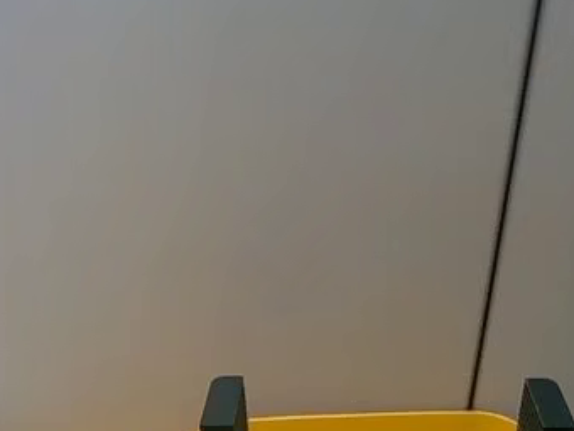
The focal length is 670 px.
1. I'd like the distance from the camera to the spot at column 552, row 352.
351 mm from the camera.
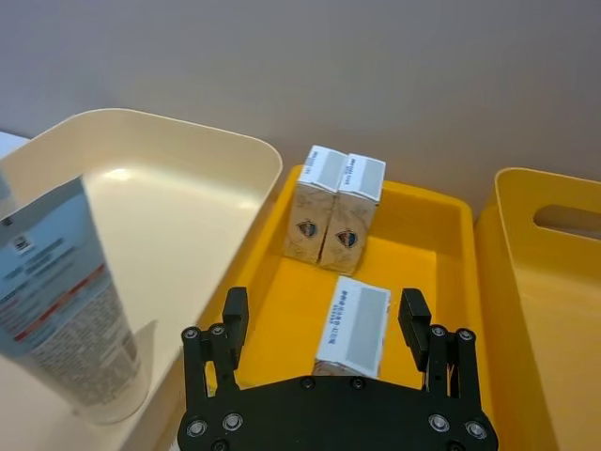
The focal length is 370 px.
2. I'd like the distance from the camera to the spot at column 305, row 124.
375 mm from the camera.
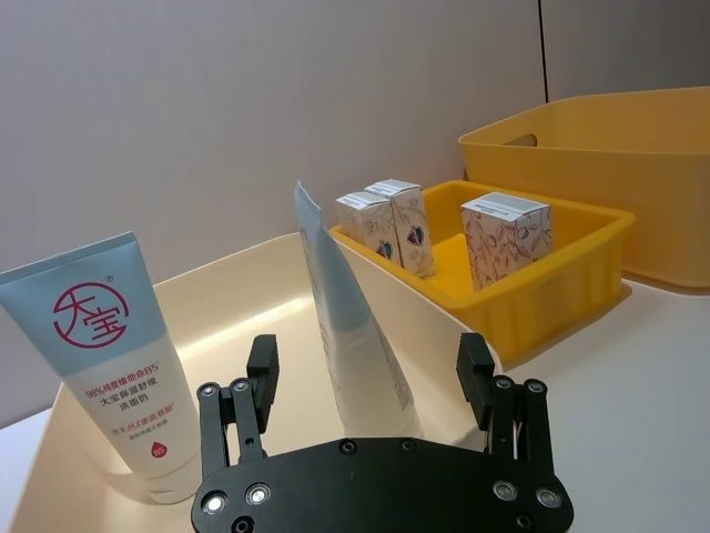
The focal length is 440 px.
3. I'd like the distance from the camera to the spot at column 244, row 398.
154 mm from the camera.
